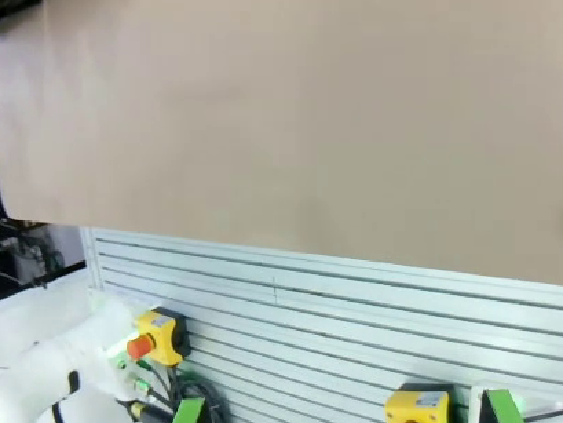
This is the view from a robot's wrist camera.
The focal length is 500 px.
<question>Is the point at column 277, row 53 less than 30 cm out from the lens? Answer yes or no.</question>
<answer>no</answer>
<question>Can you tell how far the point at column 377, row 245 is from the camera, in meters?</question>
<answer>0.416 m</answer>
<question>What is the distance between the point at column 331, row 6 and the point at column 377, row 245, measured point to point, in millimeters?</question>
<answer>204 mm</answer>
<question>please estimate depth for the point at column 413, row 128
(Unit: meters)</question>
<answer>0.370 m</answer>
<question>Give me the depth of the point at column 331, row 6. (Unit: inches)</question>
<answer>15.2 in</answer>
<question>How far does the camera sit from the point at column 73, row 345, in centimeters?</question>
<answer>84.0 cm</answer>
